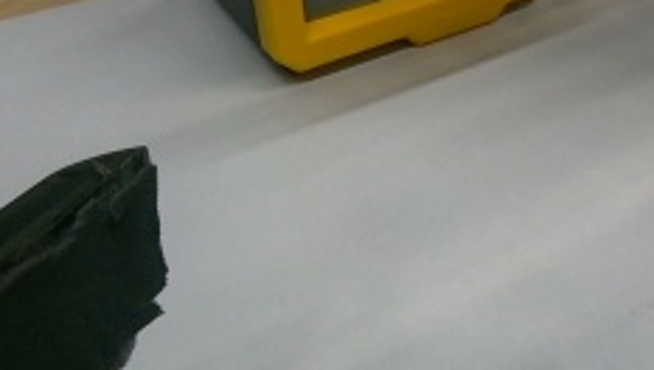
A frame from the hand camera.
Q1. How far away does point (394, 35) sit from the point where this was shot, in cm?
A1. 29.8

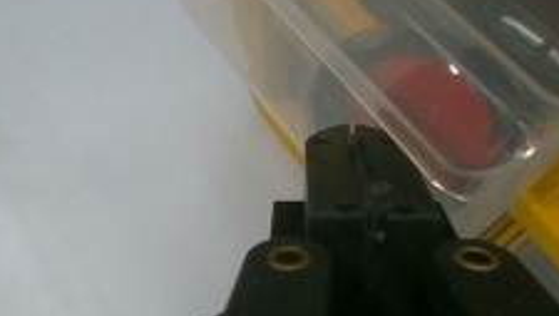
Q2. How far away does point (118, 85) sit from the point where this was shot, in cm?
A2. 30.4

